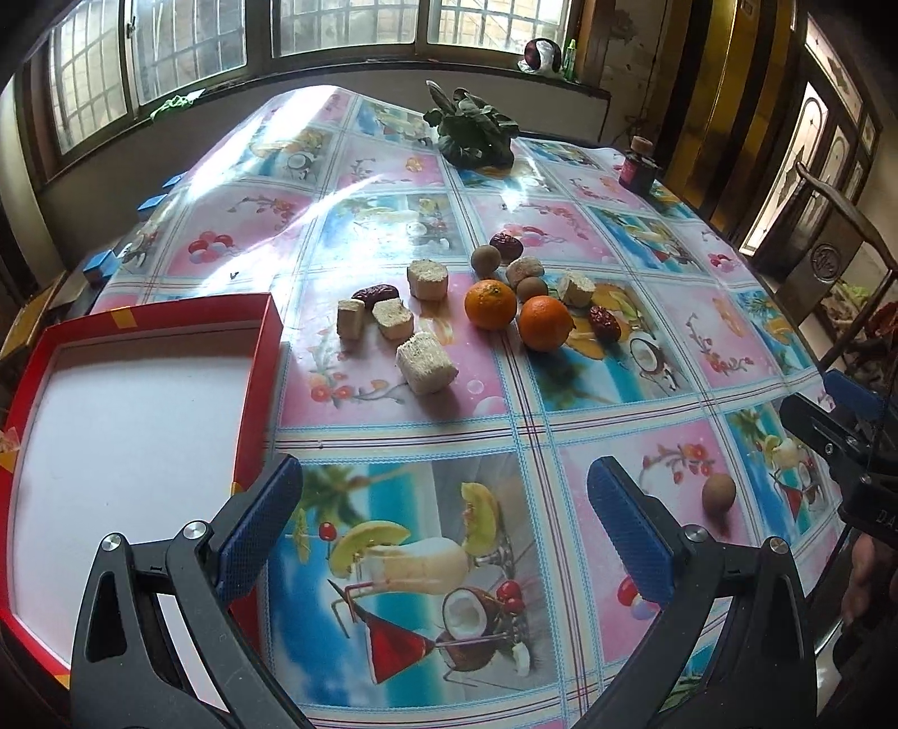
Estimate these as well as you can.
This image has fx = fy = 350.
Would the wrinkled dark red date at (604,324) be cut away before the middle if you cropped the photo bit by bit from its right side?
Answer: yes
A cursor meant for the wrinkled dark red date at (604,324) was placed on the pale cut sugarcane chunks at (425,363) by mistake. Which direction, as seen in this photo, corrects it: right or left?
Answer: right
